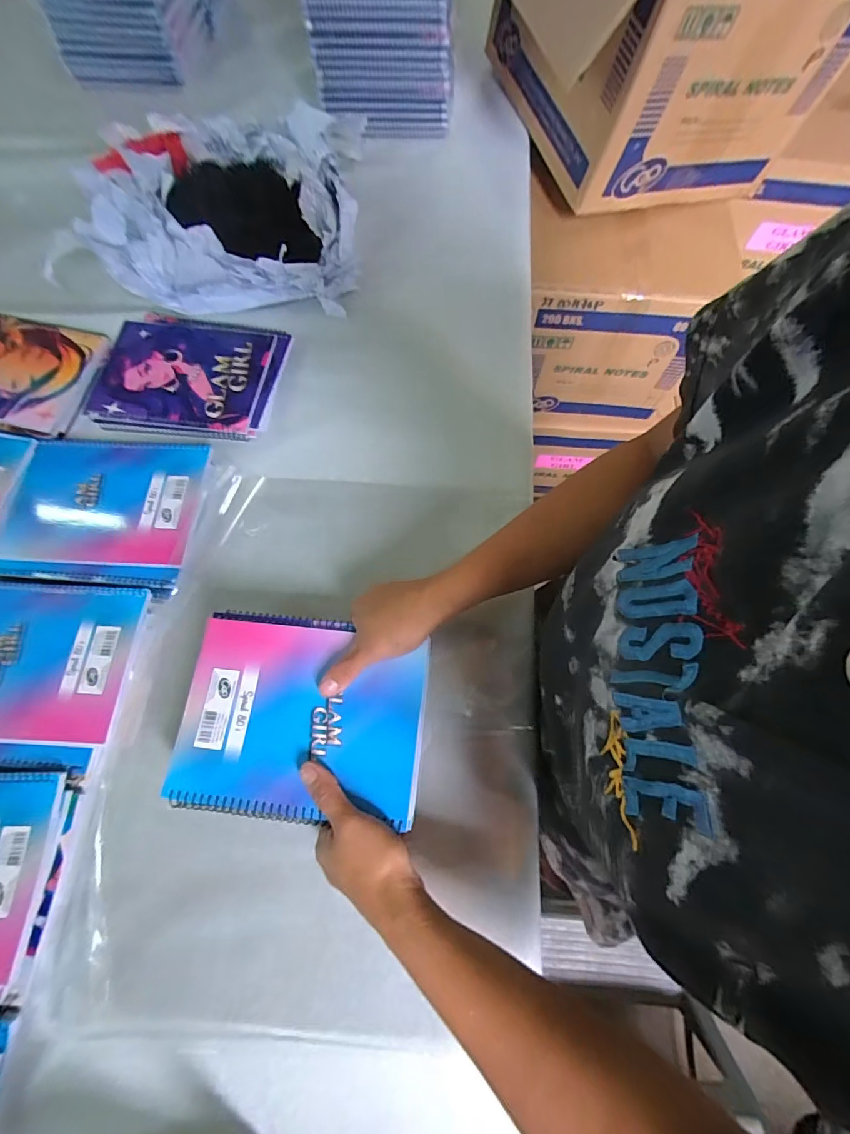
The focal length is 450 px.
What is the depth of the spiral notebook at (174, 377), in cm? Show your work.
Opposite edges: (99, 369), (276, 386)
True span ≈ 21.7 cm
Span in pixels = √((276 - 99)² + (386 - 369)²) = 178 px
Distance = focal length × true span / span in pixels = 450 × 21.7 / 178 = 54.9 cm
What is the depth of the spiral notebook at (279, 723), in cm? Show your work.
Opposite edges: (183, 709), (421, 738)
True span ≈ 19.8 cm
Span in pixels = √((421 - 183)² + (738 - 709)²) = 240 px
Distance = focal length × true span / span in pixels = 450 × 19.8 / 240 = 37.1 cm
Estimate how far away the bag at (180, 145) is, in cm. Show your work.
Opposite edges: (44, 264), (356, 262)
True span ≈ 41.0 cm
Span in pixels = √((356 - 44)² + (264 - 262)²) = 312 px
Distance = focal length × true span / span in pixels = 450 × 41.0 / 312 = 59.1 cm
